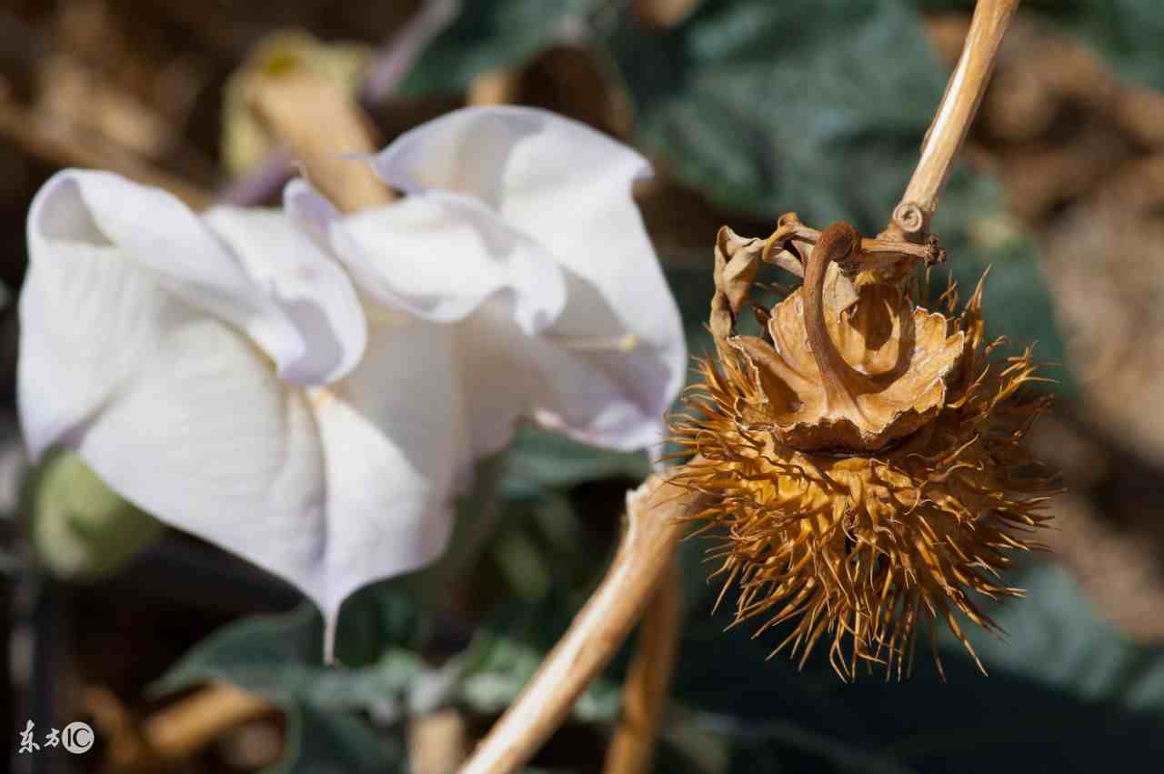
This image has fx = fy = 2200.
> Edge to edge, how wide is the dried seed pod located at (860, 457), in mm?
45 mm
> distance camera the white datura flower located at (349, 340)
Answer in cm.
29.9 cm
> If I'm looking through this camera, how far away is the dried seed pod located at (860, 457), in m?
0.267 m
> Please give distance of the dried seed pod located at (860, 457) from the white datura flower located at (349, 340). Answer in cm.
7.4 cm
